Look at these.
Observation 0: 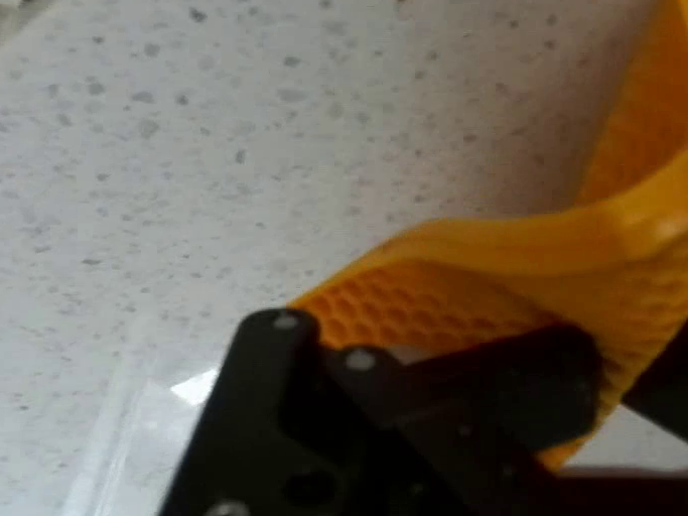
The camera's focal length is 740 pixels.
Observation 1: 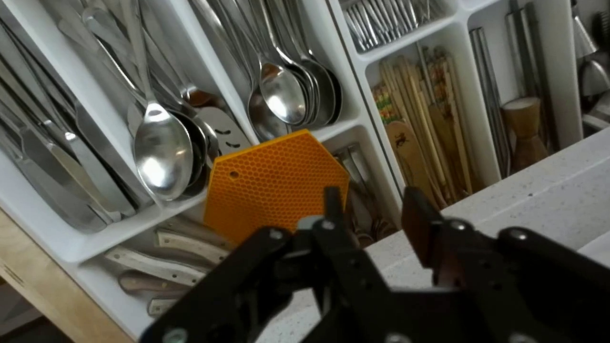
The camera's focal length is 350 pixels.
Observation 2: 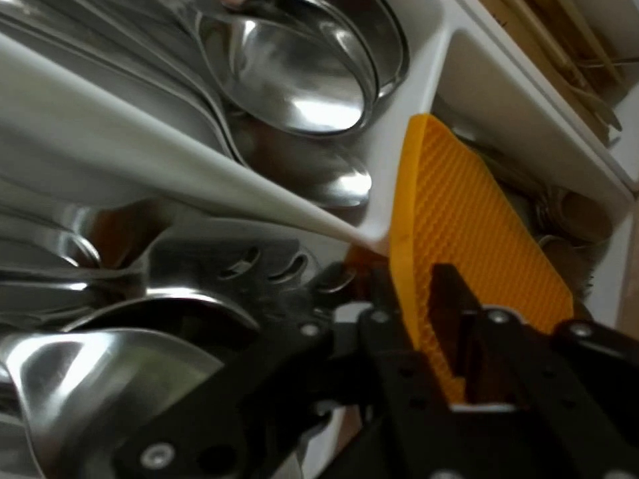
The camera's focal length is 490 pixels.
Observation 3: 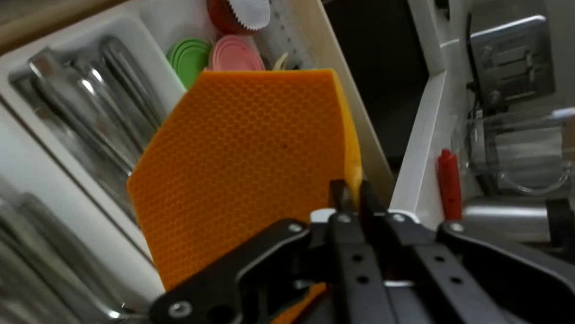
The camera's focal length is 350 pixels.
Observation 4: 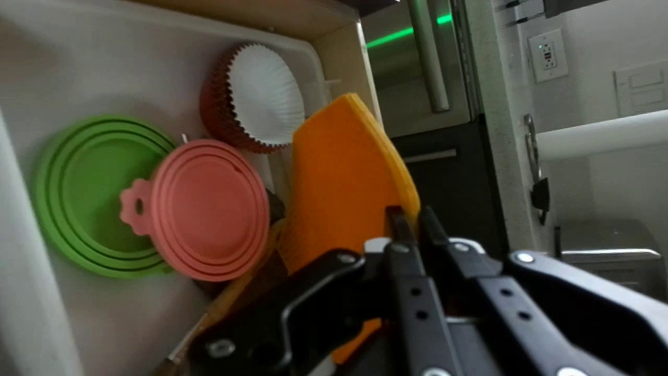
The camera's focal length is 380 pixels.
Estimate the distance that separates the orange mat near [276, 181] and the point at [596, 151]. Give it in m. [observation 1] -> 0.307 m
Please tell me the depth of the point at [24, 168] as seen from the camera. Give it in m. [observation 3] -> 0.229 m
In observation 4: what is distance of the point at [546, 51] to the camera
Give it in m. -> 1.001 m
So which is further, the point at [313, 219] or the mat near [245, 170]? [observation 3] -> The mat near [245, 170]
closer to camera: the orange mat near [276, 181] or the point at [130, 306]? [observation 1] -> The orange mat near [276, 181]
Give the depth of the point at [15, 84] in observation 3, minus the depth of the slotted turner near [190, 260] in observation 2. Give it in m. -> 0.062 m
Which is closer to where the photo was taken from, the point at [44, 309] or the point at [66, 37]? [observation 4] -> The point at [44, 309]
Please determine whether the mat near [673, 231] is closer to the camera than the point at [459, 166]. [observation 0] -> Yes
